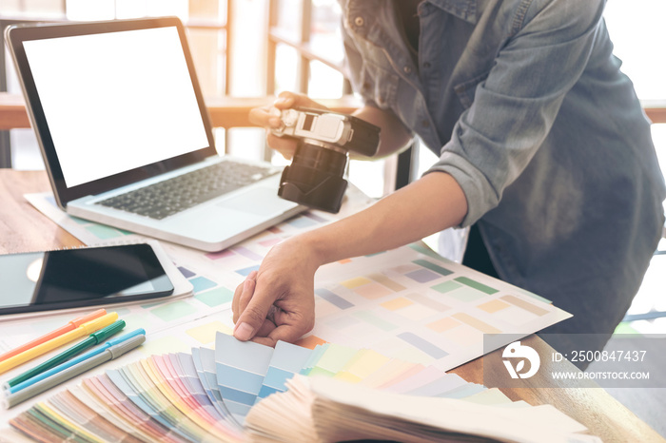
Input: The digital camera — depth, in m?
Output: About 1.078m
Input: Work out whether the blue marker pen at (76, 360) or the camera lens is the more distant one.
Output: The camera lens
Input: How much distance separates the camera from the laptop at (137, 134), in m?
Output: About 1.159m
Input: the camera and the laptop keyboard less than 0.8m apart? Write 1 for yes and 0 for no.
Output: 0
